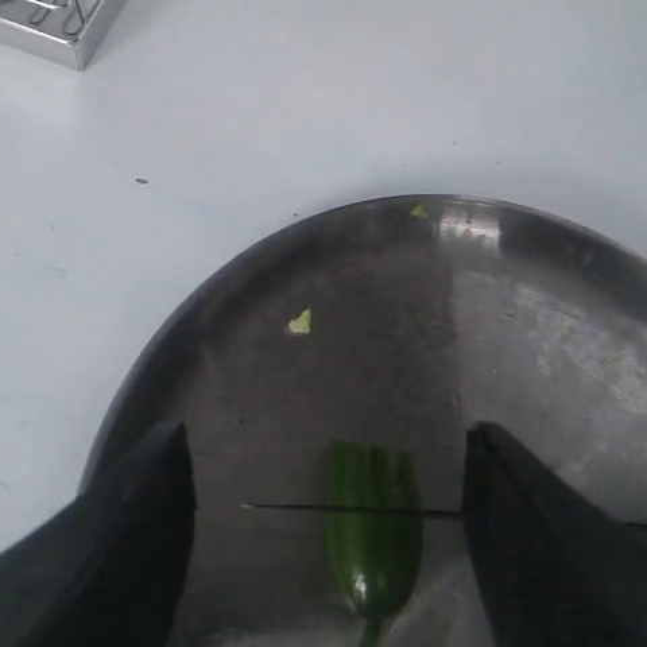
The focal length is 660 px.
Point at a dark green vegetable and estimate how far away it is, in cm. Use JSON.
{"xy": [374, 533], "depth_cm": 20.2}
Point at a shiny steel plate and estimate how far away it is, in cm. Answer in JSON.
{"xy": [553, 310], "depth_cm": 26.9}
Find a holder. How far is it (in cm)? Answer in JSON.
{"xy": [27, 20], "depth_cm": 28.0}
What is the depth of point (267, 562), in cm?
21.5
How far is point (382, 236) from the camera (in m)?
0.264
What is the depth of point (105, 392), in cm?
22.6
